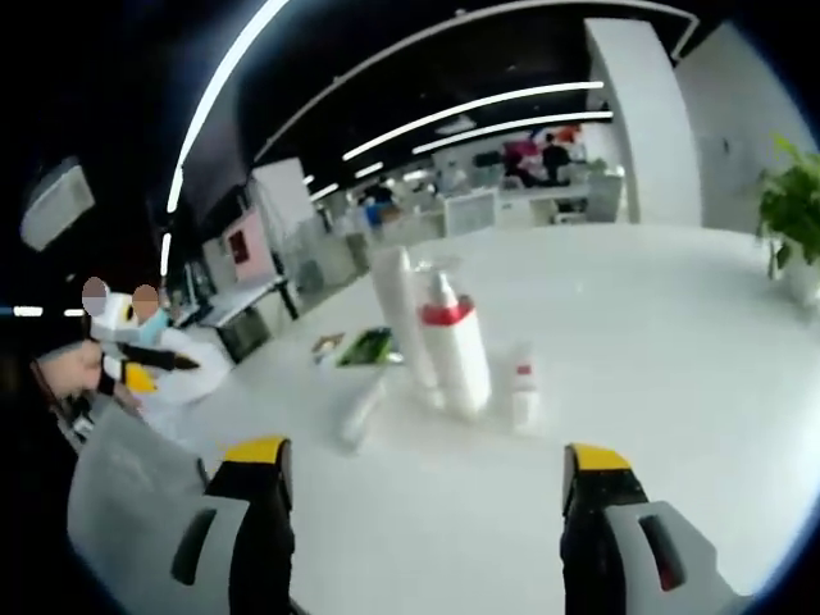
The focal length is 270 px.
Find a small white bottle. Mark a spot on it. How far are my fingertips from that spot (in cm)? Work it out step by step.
Where the fingertips would meet: pixel (448, 431), depth ≈ 12.8 cm
Small white bottle: pixel (451, 332), depth ≈ 22.2 cm
Forward = object depth − fingertip depth = 22.2 − 12.8 = 9.4 cm
Right of the fingertips ≈ 0.9 cm
Down from the fingertips ≈ -4.6 cm
Distance = √(forward² + right² + down²) = √(9.4² + 0.9² + (-4.6)²) = 10.5 cm
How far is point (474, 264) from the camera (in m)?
0.726
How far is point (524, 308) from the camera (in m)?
0.445
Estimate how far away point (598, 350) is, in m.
0.297
